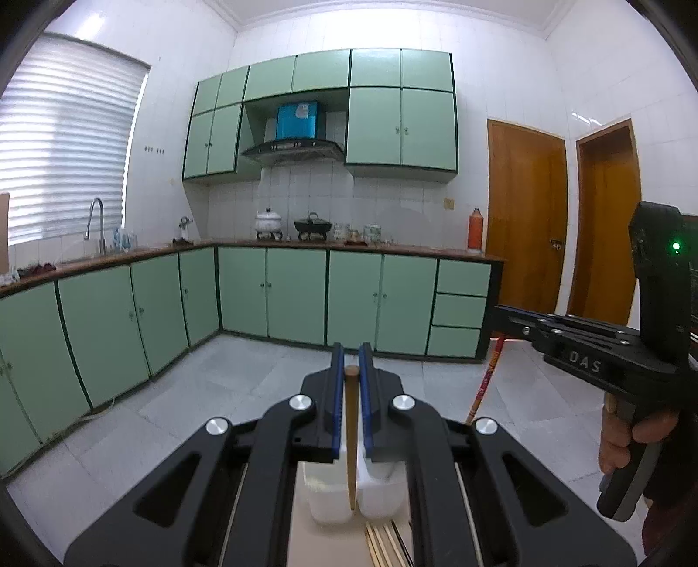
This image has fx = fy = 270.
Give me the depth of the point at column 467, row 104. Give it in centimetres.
185.1 centimetres
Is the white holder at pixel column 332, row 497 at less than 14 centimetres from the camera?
No
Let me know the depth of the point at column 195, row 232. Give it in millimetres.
2327 millimetres
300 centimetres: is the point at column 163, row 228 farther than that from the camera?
No
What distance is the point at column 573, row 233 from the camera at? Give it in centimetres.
184.8 centimetres
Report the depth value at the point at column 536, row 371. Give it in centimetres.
161.8 centimetres
